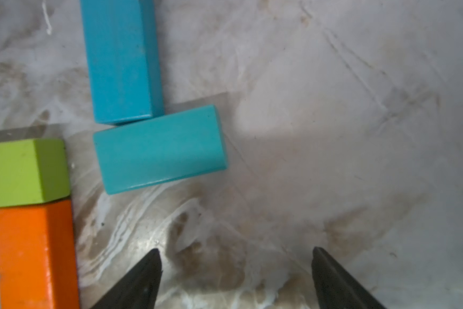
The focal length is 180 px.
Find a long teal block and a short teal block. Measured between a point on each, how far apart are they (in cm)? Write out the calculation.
Long teal block: pixel (121, 57), depth ≈ 8.3 cm
Short teal block: pixel (156, 149), depth ≈ 8.5 cm
Difference in the image plane ≈ 4.3 cm
Depth difference = 8.5 − 8.3 = 0.2 cm
Total distance = √(difference in the image plane² + depth difference²) = √(4.3² + 0.2²) = 4.3 cm
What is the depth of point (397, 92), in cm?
9.2
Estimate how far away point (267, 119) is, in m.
0.096
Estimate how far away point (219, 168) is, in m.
0.084
